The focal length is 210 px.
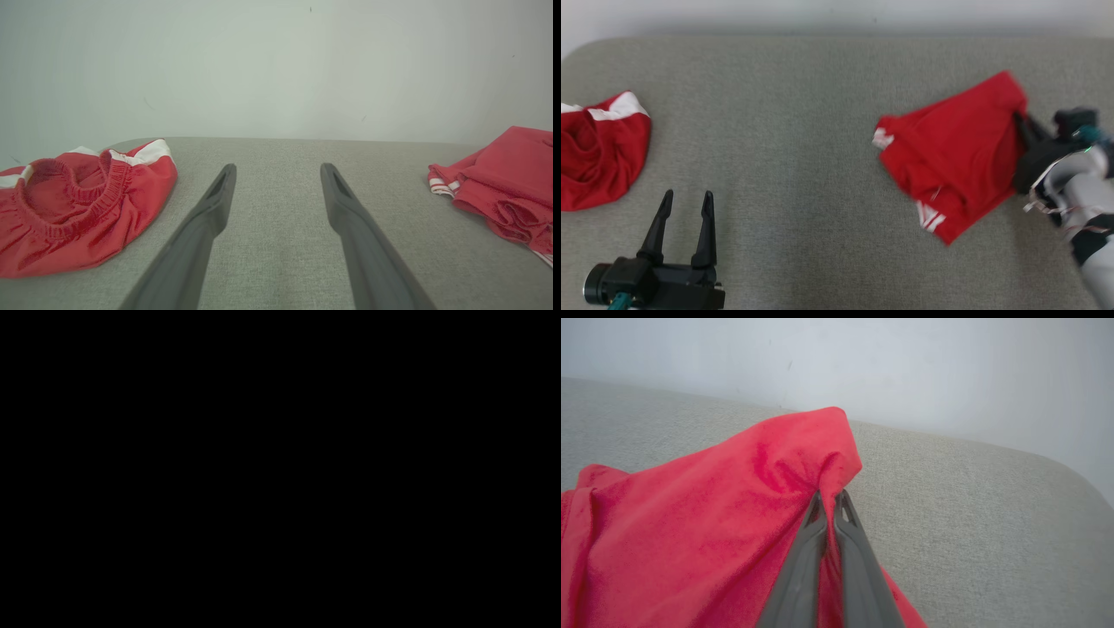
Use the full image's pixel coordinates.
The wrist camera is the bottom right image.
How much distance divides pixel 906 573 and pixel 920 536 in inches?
1.34

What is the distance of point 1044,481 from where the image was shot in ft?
0.78

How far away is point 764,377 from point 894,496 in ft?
1.15

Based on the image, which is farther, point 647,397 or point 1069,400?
point 1069,400

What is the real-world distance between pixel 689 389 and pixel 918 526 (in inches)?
20.57

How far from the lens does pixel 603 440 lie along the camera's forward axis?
0.21 m

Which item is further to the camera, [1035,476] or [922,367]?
[922,367]

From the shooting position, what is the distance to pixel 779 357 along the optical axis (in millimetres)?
363

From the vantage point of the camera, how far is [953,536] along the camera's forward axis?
0.17m

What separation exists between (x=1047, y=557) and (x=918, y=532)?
111 millimetres

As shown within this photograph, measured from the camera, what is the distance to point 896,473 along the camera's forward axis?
21.7 cm

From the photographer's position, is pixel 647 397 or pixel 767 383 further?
pixel 767 383

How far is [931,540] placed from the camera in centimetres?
16.7

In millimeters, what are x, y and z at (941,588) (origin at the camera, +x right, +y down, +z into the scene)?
(72, 69, 144)

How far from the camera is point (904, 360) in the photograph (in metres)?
0.33

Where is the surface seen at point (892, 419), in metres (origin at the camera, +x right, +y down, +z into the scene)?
(0.107, -0.135, 0.406)

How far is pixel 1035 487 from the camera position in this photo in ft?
0.74
